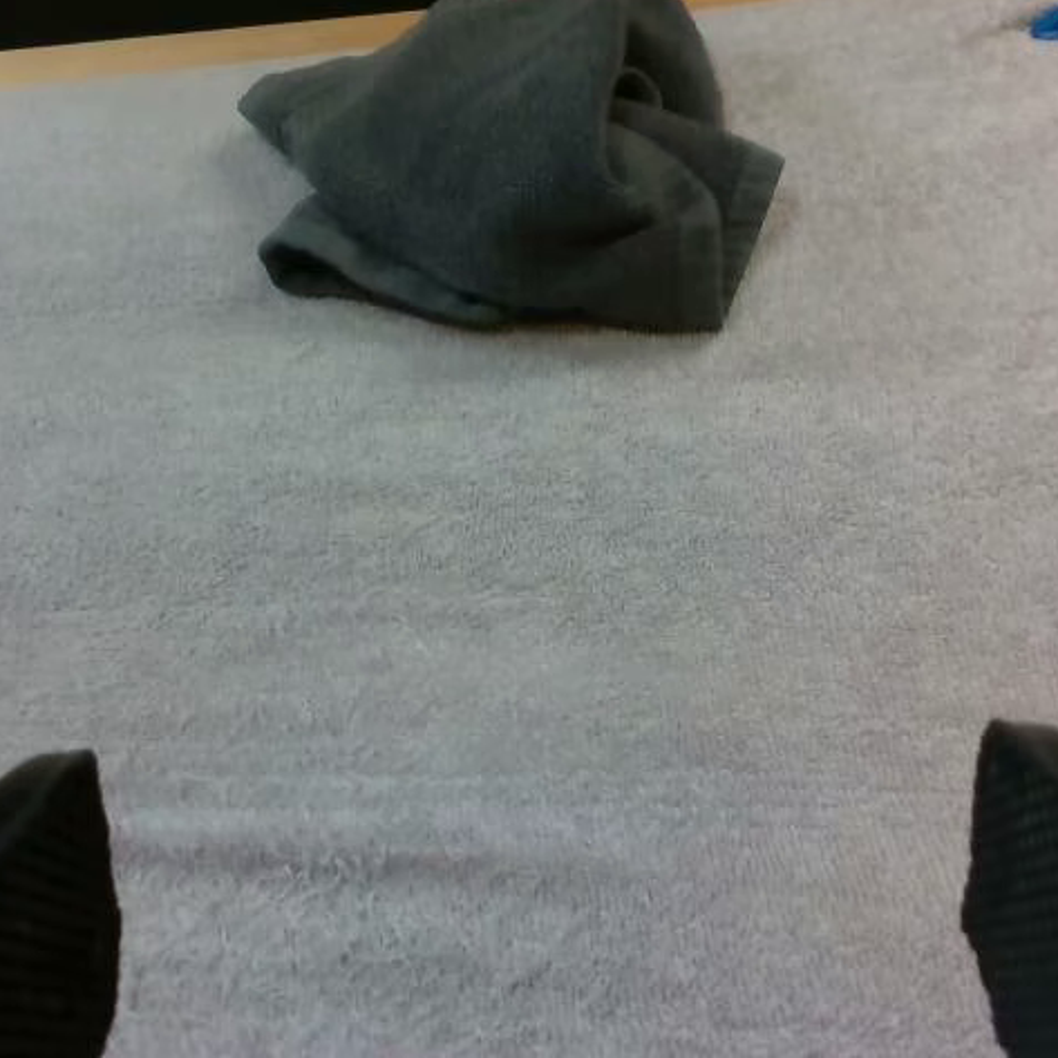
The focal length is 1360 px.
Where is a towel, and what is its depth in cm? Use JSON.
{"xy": [526, 162], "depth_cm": 48.0}
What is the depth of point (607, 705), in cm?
39.3
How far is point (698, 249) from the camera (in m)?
0.48
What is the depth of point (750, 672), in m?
0.39
